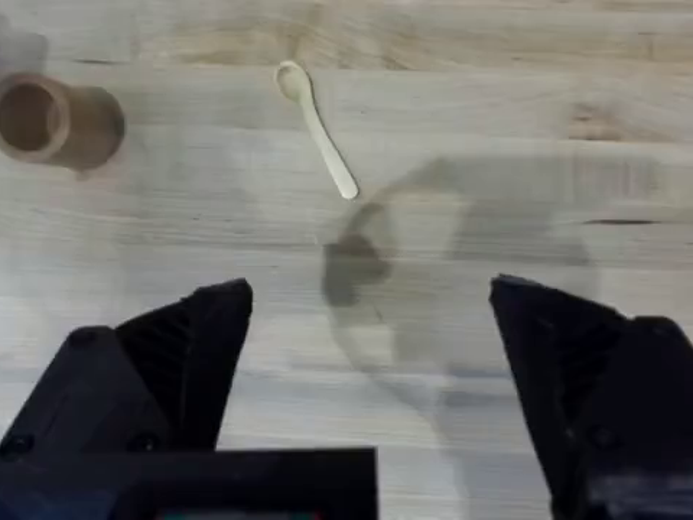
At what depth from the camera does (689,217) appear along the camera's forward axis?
37.7cm

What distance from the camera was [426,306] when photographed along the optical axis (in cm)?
39.8

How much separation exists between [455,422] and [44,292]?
1.098 ft

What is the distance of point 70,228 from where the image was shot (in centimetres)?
41.3

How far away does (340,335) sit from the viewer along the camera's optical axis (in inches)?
15.97

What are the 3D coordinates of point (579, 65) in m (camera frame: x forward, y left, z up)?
(0.371, -0.168, 0.140)

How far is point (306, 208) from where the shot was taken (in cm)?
39.7

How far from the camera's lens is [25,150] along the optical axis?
36.0cm

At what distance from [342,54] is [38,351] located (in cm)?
32.9

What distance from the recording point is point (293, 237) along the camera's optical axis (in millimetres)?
400

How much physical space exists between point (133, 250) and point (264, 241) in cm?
10.2

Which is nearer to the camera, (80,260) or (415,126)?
(415,126)

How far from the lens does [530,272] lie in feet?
1.277

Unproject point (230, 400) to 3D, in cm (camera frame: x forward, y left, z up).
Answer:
(41.8, 9.0, -11.0)

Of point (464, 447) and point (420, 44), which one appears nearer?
point (420, 44)

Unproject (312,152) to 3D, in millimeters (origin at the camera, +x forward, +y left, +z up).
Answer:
(393, 25, 80)

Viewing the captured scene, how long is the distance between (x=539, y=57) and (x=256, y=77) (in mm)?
206

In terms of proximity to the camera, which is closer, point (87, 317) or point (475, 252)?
point (475, 252)

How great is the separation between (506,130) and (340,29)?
0.142m

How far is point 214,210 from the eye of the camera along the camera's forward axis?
15.87 inches

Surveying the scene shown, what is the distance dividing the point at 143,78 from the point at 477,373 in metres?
0.334
